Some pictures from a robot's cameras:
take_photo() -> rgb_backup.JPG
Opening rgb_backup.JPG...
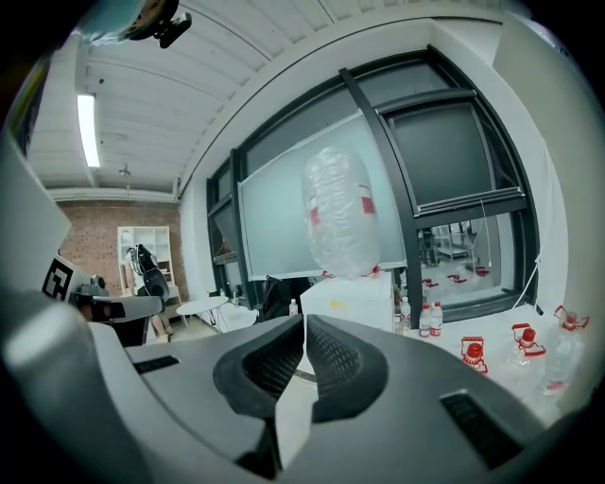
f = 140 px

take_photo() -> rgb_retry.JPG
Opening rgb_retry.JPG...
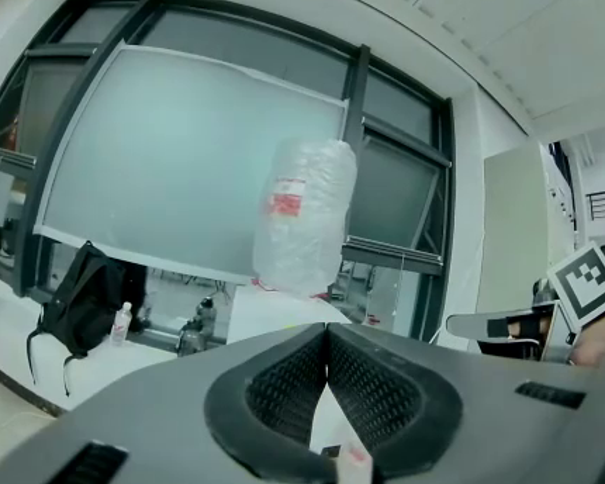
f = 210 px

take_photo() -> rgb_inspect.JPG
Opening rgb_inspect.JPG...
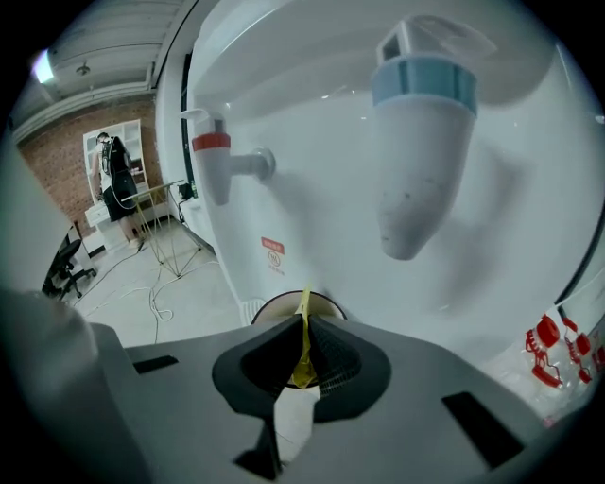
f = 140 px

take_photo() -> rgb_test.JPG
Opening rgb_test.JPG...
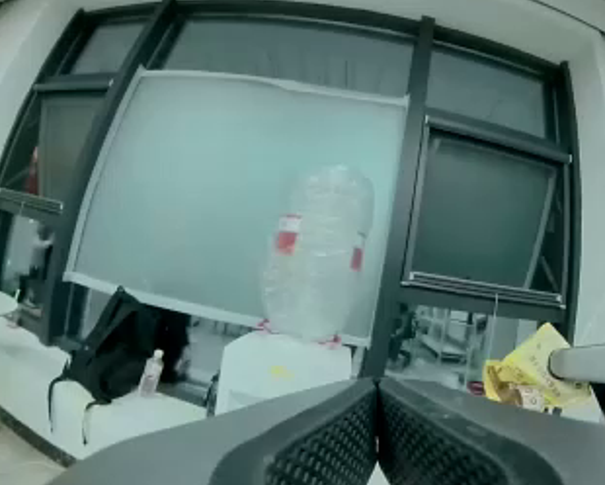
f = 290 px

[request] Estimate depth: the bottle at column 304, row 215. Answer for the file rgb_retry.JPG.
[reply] 57 cm
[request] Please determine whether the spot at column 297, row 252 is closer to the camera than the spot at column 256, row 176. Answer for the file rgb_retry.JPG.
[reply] yes
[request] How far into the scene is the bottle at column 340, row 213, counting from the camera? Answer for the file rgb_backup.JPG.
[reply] 46 cm
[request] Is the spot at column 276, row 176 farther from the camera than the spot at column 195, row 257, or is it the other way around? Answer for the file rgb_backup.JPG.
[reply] the spot at column 195, row 257
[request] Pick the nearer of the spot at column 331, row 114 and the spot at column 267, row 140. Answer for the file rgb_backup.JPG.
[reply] the spot at column 331, row 114
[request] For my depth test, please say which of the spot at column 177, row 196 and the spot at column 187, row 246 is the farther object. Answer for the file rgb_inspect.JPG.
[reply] the spot at column 177, row 196
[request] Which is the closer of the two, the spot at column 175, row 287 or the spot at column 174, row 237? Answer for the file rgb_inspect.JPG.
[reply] the spot at column 175, row 287
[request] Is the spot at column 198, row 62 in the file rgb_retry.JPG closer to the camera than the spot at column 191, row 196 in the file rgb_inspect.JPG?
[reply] yes
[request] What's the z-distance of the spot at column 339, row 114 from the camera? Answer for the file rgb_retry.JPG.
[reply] 133 cm
